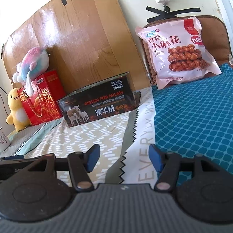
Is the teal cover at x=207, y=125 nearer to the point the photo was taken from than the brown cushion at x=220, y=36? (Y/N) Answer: Y
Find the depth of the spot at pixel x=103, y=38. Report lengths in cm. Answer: 43.5 cm
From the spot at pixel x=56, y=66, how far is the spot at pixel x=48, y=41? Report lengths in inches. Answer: 5.2 in
